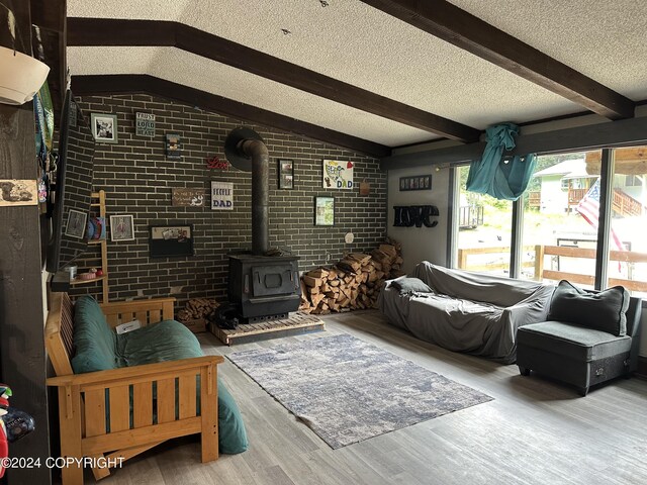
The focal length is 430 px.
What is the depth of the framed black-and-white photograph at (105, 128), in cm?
468.4
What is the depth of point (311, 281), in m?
5.709
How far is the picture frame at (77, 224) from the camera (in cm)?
228.0
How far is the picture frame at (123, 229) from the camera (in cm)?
481.6
